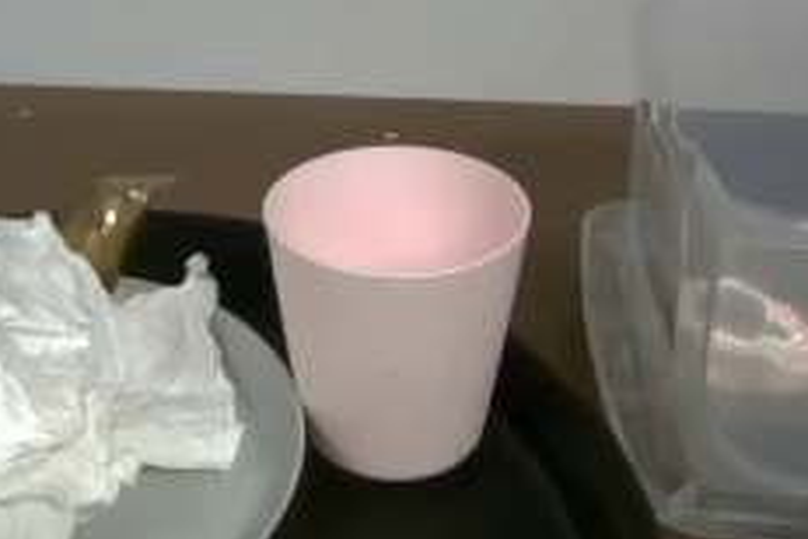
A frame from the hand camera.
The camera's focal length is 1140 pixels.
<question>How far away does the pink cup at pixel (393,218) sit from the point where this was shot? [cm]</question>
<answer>36.7 cm</answer>
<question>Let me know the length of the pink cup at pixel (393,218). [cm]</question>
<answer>10.2 cm</answer>
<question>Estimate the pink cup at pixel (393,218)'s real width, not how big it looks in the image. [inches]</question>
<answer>2.5 in</answer>
